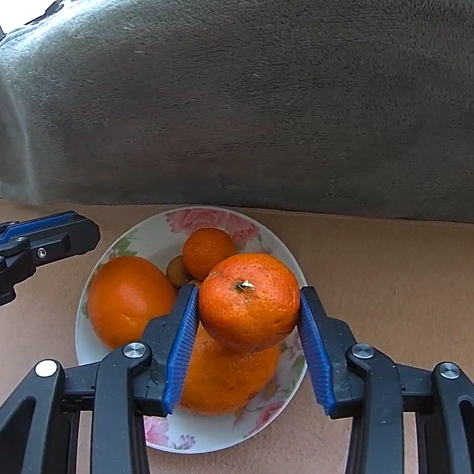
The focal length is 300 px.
please estimate depth for the orange at 249,297
Round it.
10 cm
How wide does the hand have to open to take the orange at 249,297? Round it.
4 cm
Depth reading at the peach cloth? Round it.
18 cm
For this image, determine the depth of the tangerine at 206,246. Round it.
19 cm
